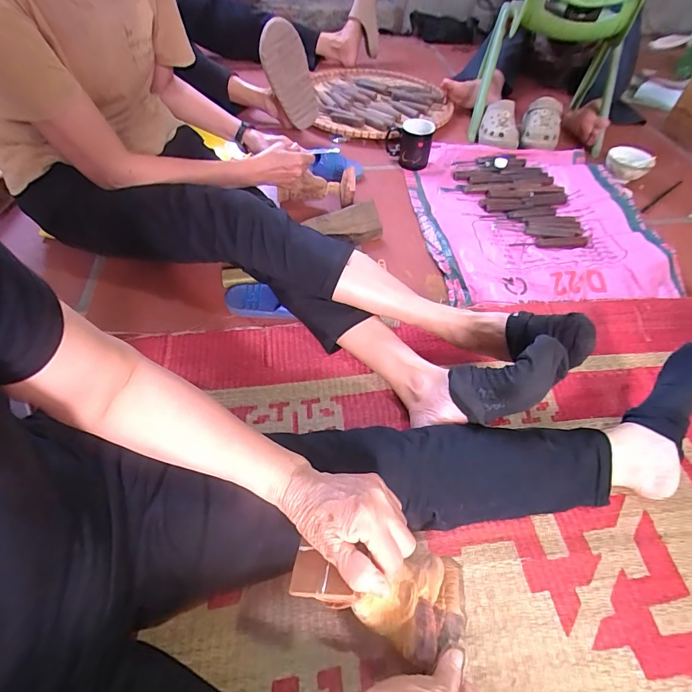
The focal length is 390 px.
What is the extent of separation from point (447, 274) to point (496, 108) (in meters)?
0.571

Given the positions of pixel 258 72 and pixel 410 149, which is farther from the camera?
pixel 258 72

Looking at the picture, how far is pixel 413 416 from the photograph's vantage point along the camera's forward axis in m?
0.566

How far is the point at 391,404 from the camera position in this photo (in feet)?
1.987

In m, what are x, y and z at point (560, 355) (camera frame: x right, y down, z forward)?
(0.260, 0.011, 0.478)

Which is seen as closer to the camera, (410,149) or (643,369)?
(643,369)

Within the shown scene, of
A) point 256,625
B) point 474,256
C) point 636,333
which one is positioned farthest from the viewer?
point 474,256

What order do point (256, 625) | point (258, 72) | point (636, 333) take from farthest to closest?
point (258, 72) > point (636, 333) > point (256, 625)

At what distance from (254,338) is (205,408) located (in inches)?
12.07

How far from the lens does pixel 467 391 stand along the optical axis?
1.670ft

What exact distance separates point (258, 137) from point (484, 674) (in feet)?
3.040

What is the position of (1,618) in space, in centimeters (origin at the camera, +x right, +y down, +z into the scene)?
(-19.7, 15.6, 22.6)

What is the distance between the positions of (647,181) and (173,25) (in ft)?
3.540

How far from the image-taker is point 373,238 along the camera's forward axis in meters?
0.845

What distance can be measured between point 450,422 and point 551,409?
18.6 cm

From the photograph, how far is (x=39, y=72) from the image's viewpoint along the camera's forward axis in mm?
505

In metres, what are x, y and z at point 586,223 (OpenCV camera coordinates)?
(0.532, -0.271, 0.873)

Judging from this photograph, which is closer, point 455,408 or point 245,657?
point 245,657

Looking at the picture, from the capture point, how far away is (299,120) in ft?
3.301

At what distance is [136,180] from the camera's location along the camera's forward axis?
0.620 metres

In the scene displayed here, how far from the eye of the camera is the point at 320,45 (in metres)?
1.274

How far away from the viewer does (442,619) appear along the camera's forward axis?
0.390m

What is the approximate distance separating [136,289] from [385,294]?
1.571 ft
